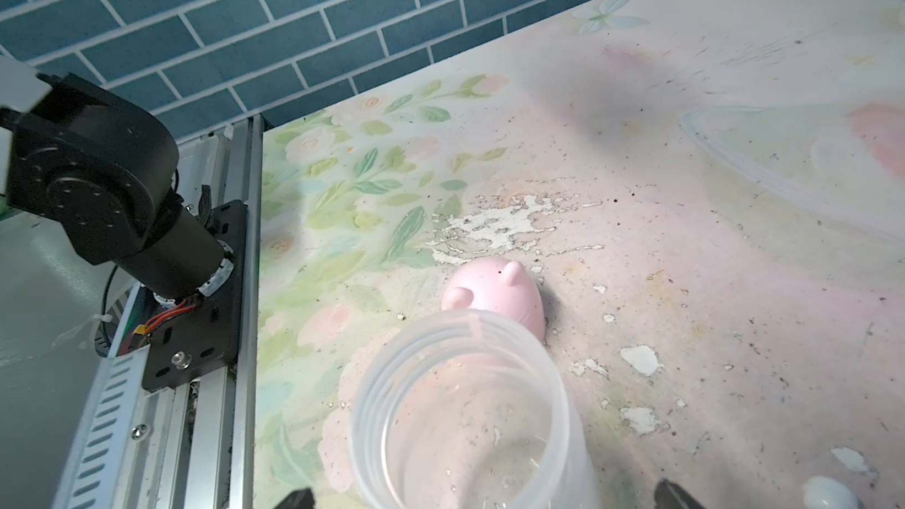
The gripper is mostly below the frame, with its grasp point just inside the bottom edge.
Is my end effector aligned on the pink dome cap inside 0.95 inches?
yes

With 10 inches more along my pointing direction, would I still be short of the pink dome cap?
no

